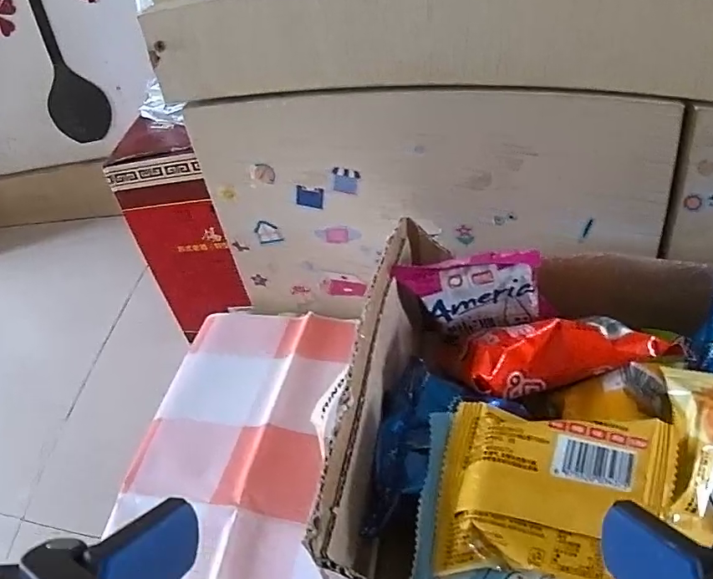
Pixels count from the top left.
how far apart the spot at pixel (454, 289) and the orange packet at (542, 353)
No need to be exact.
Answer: About 6 cm.
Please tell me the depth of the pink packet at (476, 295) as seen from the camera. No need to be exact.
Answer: About 30 cm.
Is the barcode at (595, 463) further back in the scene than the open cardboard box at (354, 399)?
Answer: No.
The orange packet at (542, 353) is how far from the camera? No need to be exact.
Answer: About 27 cm.
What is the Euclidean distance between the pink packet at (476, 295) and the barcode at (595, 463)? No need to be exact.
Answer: About 12 cm.
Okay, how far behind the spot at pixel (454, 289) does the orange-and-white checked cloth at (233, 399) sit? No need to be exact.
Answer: About 7 cm.
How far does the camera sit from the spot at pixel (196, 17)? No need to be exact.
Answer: About 29 cm.
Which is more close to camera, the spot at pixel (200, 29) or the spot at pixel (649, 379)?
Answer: The spot at pixel (649, 379).
